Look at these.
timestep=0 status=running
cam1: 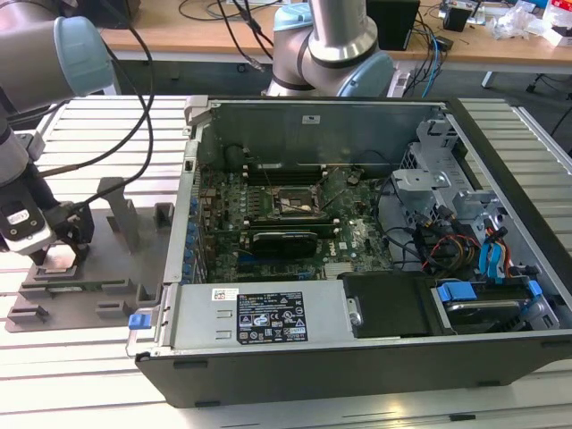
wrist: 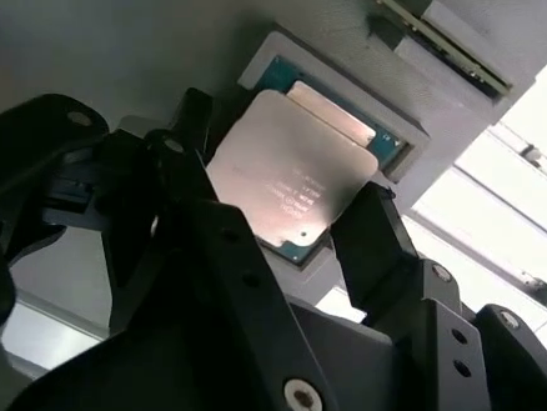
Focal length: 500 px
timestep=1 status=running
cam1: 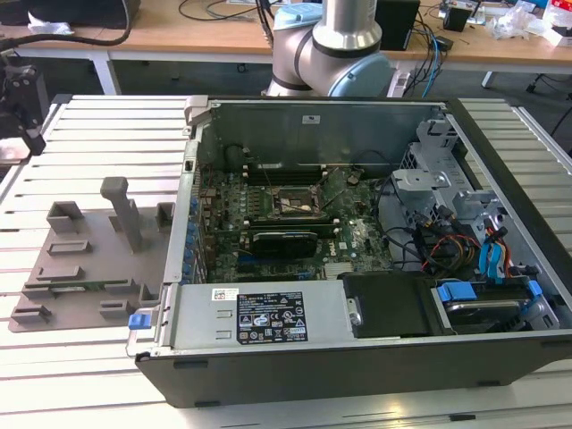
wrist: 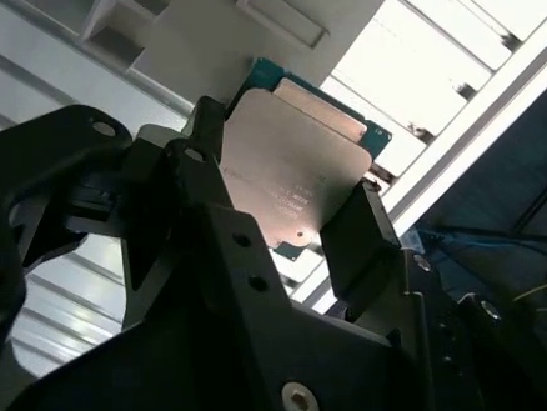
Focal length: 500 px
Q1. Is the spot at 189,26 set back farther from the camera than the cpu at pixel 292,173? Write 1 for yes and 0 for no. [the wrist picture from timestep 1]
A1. 1

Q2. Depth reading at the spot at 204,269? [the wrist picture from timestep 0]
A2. 0.079 m

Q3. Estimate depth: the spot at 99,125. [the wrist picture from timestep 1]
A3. 0.103 m

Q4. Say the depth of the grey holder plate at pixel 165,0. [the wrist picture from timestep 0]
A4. 0.134 m

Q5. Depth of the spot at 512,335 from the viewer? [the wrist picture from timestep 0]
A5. 0.107 m

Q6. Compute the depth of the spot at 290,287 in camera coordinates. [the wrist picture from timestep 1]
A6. 0.417 m

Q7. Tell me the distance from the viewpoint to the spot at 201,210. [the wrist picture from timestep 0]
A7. 0.089 m

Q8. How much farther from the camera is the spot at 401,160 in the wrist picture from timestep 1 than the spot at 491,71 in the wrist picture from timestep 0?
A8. 0.235 m

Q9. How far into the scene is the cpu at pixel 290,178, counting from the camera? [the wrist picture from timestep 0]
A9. 0.147 m

